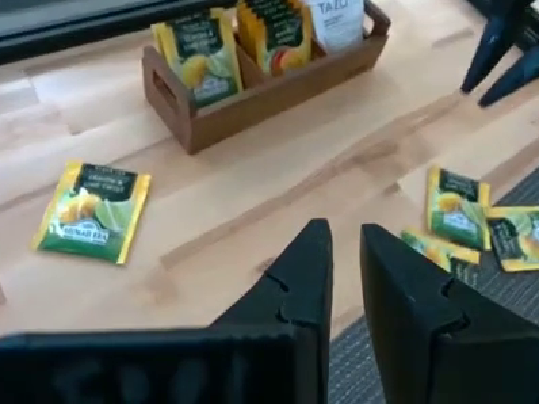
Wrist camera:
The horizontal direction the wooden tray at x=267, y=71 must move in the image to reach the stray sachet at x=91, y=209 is left.
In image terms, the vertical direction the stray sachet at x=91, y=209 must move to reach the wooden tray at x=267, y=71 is up.
